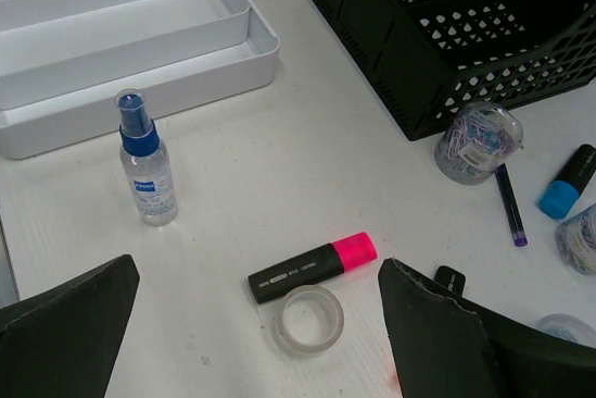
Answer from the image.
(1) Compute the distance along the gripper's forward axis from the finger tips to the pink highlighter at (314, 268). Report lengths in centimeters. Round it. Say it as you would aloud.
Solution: ten centimetres
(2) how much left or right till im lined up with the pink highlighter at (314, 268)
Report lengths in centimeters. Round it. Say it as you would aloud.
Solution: right four centimetres
